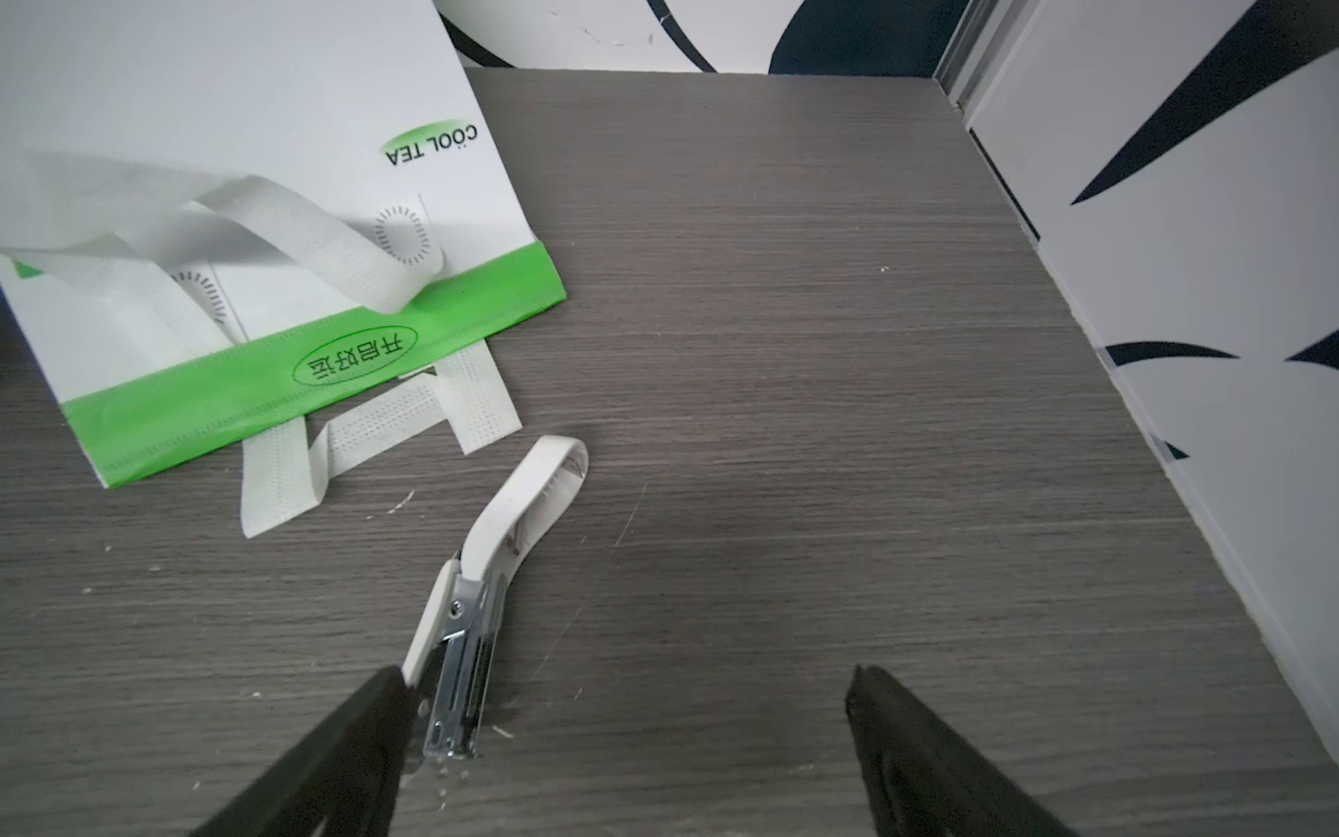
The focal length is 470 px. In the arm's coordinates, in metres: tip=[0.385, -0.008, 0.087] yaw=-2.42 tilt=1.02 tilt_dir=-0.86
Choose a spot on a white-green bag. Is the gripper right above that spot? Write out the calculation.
White-green bag: pixel (290, 109)
Where the gripper would land: (646, 706)
Gap right in the image ≈ -0.157 m
Gap up in the image ≈ 0.209 m
Image right, in the arm's axes = (cos(yaw), sin(yaw)) = (cos(-2.42), sin(-2.42)) = (-0.751, -0.661)
Image up, in the arm's axes = (-sin(yaw), cos(yaw)) = (0.661, -0.751)
Move = gap right × image right + gap up × image up = -0.157 × (-0.751, -0.661) + 0.209 × (0.661, -0.751) = (0.256, -0.053) m
Goal = tip + move = (0.385, -0.008) + (0.256, -0.053) = (0.641, -0.061) m
Distance to move = √(0.256² + (-0.053)²) = 0.261 m
Lined up (within 0.02 m)? 0.261 ≥ 0.02, so no
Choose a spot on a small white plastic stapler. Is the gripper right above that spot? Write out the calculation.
Small white plastic stapler: pixel (500, 549)
Where the gripper would land: (646, 706)
Gap right in the image ≈ -0.052 m
Gap up in the image ≈ 0.044 m
Image right, in the arm's axes = (cos(yaw), sin(yaw)) = (cos(-2.42), sin(-2.42)) = (-0.751, -0.661)
Image up, in the arm's axes = (-sin(yaw), cos(yaw)) = (0.661, -0.751)
Move = gap right × image right + gap up × image up = -0.052 × (-0.751, -0.661) + 0.044 × (0.661, -0.751) = (0.068, 0.001) m
Goal = tip + move = (0.385, -0.008) + (0.068, 0.001) = (0.453, -0.007) m
Distance to move = √(0.068² + 0.001²) = 0.068 m
Lined up (within 0.02 m)? 0.068 ≥ 0.02, so no
